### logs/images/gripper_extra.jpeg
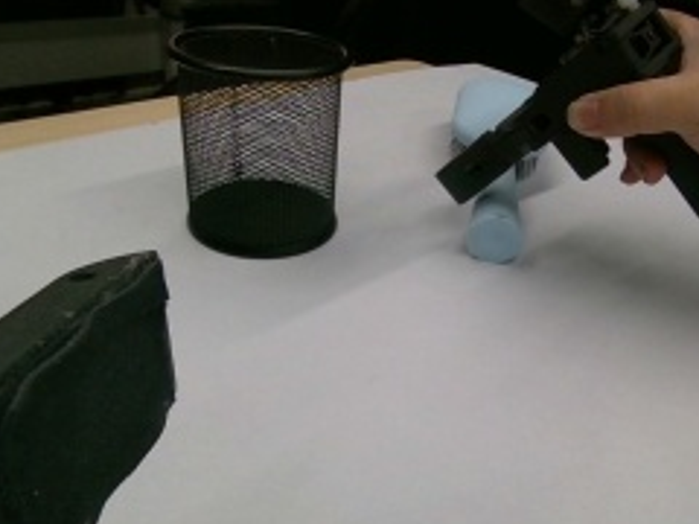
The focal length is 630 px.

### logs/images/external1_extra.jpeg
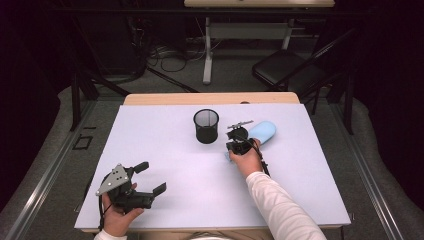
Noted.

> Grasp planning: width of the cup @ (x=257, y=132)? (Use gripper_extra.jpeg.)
approximately 74mm
